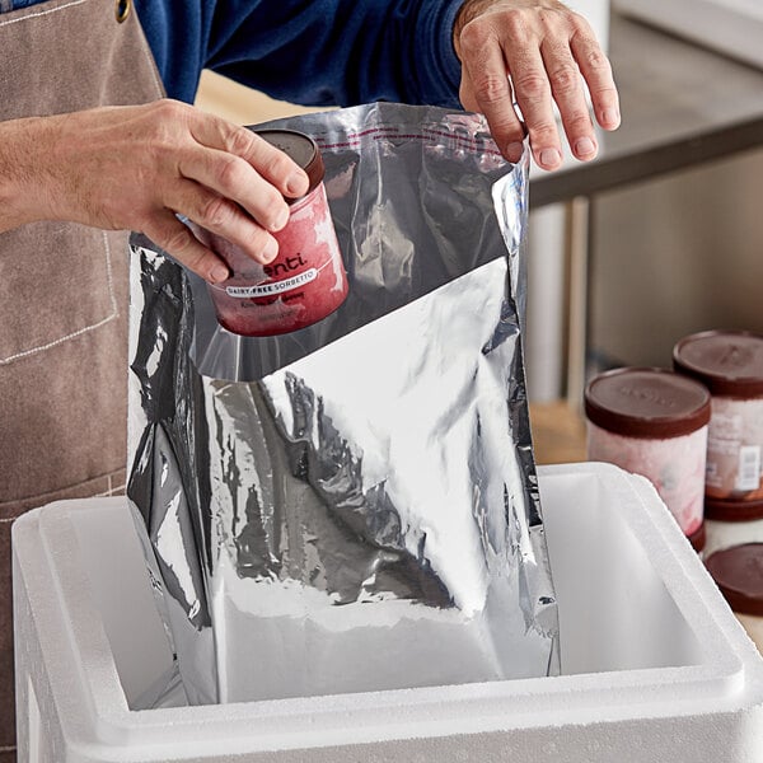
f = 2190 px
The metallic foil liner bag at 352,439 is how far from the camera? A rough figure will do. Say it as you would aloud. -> Four feet
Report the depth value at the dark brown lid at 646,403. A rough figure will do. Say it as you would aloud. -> Five feet
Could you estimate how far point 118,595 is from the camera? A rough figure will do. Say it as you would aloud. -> Four feet
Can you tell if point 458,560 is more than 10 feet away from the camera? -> No
